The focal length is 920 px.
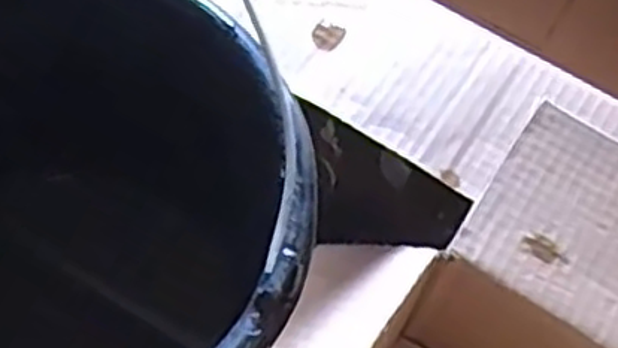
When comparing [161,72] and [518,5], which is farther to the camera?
[518,5]

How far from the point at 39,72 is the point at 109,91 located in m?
0.051

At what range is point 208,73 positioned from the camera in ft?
1.958

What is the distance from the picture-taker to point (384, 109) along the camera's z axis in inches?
22.03

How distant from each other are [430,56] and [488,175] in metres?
0.089

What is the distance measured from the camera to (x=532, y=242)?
20.59 inches

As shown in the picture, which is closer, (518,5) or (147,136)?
(147,136)

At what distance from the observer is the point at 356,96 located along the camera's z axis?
0.559 m

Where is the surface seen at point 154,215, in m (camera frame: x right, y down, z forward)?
(-0.106, 0.028, 0.621)

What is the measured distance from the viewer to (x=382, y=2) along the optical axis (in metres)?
0.603

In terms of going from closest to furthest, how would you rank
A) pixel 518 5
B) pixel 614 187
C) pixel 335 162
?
pixel 614 187, pixel 335 162, pixel 518 5

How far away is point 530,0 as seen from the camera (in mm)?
797

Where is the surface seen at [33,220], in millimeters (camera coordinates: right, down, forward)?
(-177, 30, 579)

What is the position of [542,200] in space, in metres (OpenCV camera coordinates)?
(0.132, 0.015, 0.535)

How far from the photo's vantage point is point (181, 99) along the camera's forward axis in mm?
598

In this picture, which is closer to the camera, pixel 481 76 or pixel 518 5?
pixel 481 76

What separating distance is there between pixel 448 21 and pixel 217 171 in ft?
0.604

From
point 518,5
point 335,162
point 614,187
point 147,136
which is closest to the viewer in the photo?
point 614,187

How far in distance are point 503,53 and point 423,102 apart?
0.067m

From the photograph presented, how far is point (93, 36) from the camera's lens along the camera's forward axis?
1.777 ft

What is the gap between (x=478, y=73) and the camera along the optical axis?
22.81 inches

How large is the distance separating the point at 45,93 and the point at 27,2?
0.064 meters

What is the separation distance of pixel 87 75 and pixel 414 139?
203 mm
